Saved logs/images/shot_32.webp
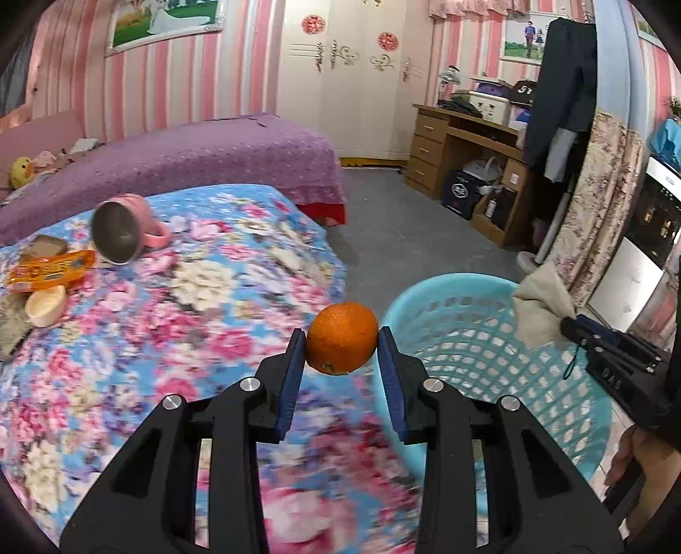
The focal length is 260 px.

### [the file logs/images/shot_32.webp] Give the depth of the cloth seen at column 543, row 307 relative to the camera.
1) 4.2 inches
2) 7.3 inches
2

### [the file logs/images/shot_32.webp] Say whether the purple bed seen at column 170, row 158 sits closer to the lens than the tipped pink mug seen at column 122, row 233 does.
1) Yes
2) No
2

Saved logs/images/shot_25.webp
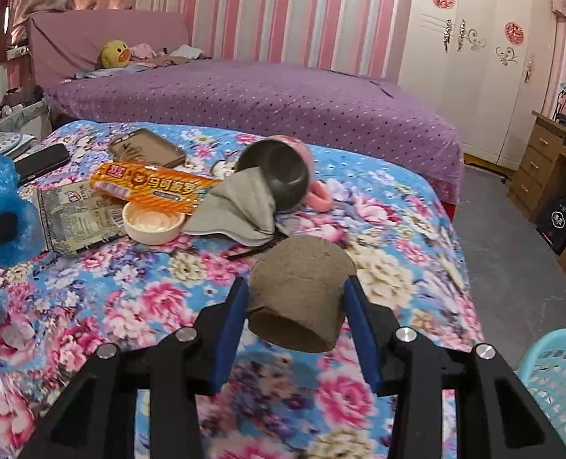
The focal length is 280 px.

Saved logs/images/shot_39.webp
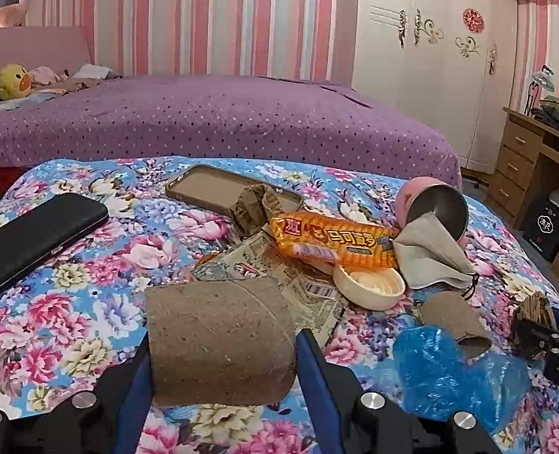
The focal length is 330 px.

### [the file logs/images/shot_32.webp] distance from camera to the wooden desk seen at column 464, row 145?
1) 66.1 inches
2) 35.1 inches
1

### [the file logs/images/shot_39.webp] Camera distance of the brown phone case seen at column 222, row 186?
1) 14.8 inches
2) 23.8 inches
1

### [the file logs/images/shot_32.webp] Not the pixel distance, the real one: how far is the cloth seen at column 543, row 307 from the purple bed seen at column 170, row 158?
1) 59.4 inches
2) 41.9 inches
2

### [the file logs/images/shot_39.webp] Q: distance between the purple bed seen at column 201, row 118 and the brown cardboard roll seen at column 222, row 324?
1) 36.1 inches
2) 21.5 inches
1

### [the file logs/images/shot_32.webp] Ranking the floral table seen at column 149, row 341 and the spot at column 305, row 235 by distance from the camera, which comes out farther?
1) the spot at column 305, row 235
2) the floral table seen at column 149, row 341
1

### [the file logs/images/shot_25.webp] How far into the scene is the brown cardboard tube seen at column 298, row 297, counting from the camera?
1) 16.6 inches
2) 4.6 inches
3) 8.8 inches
2

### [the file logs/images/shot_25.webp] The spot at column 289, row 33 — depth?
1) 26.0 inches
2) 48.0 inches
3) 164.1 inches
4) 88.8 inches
4

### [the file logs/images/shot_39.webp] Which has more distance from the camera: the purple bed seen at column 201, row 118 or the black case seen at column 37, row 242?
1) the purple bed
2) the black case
1

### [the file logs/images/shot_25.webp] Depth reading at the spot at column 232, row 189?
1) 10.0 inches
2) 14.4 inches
1

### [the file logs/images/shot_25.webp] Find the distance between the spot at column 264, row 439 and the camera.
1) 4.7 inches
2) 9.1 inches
1

